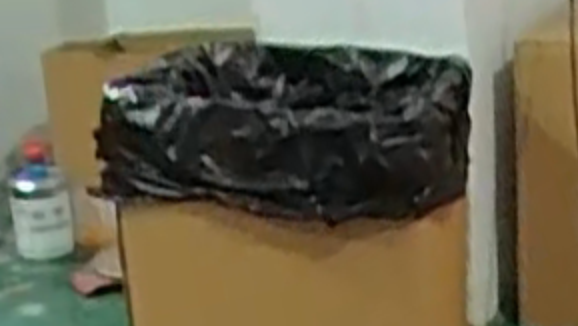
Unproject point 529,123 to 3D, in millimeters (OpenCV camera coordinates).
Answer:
(332, -56, 1660)

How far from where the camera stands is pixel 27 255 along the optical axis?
1997mm

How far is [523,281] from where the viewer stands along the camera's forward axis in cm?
169.1

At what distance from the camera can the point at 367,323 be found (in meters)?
1.500

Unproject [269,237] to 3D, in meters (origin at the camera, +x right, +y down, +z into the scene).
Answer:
(-0.021, 0.081, 1.334)

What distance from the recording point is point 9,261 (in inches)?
78.92

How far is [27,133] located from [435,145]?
3.848 feet

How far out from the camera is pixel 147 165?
4.307 ft

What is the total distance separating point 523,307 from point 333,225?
1.554 feet

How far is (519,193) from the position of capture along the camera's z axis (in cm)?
168.7

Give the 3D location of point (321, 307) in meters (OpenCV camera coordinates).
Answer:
(0.038, 0.170, 1.432)

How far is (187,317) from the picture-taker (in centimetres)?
143.4

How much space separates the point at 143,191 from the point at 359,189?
0.234m

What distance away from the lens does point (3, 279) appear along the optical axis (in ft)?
6.403

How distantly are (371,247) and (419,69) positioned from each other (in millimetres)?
372

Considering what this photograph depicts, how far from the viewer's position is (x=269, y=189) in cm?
131.1
